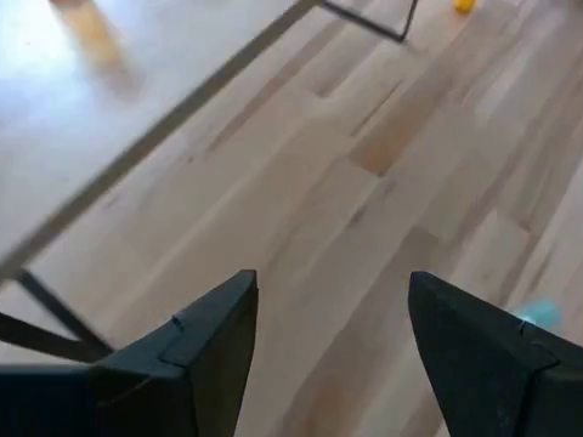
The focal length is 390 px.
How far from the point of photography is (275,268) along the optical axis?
30.0 cm

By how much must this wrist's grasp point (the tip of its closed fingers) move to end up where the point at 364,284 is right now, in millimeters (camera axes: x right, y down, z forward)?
(41, 30, 183)

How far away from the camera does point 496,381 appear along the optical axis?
6.7 centimetres

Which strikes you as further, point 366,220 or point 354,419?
point 366,220

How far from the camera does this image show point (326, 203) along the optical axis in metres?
0.323

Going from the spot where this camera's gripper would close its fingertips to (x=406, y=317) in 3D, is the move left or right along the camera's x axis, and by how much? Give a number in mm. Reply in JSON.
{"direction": "right", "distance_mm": 69}

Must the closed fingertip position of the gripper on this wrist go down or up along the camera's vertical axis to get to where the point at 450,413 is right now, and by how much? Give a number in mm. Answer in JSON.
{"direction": "down", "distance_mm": 23}

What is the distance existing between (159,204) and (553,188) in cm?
33.1

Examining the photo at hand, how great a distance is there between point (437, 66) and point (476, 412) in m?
0.386

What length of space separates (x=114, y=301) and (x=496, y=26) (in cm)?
45.9

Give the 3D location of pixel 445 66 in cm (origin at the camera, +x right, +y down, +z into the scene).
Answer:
(15.5, -15.3, 39.0)

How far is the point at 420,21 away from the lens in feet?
1.382

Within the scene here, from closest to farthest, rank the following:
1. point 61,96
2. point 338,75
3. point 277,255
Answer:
1. point 61,96
2. point 277,255
3. point 338,75

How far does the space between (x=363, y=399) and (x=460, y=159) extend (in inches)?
8.49

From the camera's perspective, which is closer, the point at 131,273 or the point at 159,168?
the point at 131,273

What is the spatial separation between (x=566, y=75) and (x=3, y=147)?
18.27 inches

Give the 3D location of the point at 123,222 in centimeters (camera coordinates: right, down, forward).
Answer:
(-13.5, 0.3, 32.1)

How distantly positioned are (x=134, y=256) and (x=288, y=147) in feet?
0.513

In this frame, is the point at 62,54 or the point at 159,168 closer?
the point at 62,54

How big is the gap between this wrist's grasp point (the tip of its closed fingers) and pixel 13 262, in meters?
0.129

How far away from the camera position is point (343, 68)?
0.391 meters

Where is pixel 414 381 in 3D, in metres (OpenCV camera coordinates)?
(0.084, 0.111, 0.262)

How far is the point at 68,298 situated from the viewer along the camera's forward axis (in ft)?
0.967

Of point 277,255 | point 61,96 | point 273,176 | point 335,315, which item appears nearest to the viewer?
point 61,96

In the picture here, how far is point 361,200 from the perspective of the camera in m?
0.324

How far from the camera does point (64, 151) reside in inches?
6.81

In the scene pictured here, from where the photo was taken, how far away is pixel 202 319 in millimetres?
74
